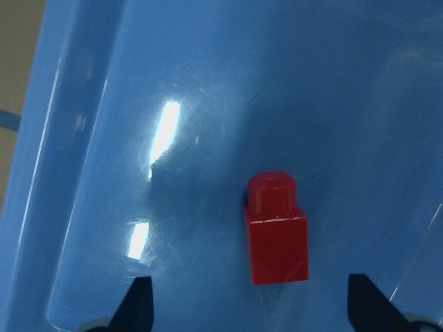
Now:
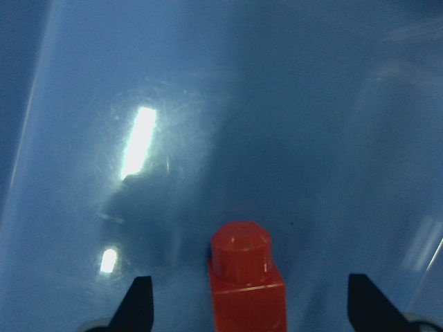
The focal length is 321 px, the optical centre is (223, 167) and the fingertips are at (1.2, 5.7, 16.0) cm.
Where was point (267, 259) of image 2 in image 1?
[292, 198]
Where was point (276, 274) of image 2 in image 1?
[299, 211]
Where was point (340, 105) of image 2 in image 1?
[361, 81]
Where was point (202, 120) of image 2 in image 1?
[241, 87]
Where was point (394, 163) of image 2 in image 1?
[407, 131]
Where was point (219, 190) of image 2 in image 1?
[253, 146]
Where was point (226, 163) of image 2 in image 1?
[260, 123]
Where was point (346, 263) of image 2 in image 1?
[359, 212]
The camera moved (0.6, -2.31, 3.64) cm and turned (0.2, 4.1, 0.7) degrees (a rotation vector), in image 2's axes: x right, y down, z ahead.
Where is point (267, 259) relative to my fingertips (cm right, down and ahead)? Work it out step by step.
Match in image 1: (292, 198)
Lens distortion: small
Without the rotation = (292, 198) rotated by (-0.2, -4.1, -0.7) degrees = (269, 198)
Shift in y = 198 - 259 = -61 px
Pixels from centre = 198 - 167 = 31 px
Depth = (focal length · move down - pixels from centre · move ahead) / shift = (321 · (-2.31) - 31 · 3.64) / (-61) = (-741.51 - 112.84) / (-61) = -854.35 / (-61) = 14.0 cm
Right of the camera = (x - centre x) · depth / focal length = (267 - 223) · 14.0 / 321 = 1.9 cm
Down from the camera = (y - centre y) · depth / focal length = (259 - 167) · 14.0 / 321 = 4.0 cm
From the fingertips = (right, down, depth) - fingertips = (1.9, 4.0, 14.0) - (1.2, 5.7, 16.0) = (0.7, -1.7, -2.0) cm
Between the fingers? no
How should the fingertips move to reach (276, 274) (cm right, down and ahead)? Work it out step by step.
Match in image 1: (299, 211)
Lens distortion: small
Without the rotation = (299, 211) rotated by (-0.2, -4.1, -0.7) degrees = (276, 211)
Shift in y = 211 - 274 = -63 px
Pixels from centre = 211 - 167 = 44 px
Depth = (focal length · move down - pixels from centre · move ahead) / shift = (321 · (-2.31) - 44 · 3.64) / (-63) = (-741.51 - 160.16) / (-63) = -901.67 / (-63) = 14.3 cm
Right of the camera = (x - centre x) · depth / focal length = (276 - 223) · 14.3 / 321 = 2.4 cm
Down from the camera = (y - centre y) · depth / focal length = (274 - 167) · 14.3 / 321 = 4.8 cm
From the fingertips = (right, down, depth) - fingertips = (2.4, 4.8, 14.3) - (1.2, 5.7, 16.0) = (1.2, -0.9, -1.7) cm
Between the fingers? maybe
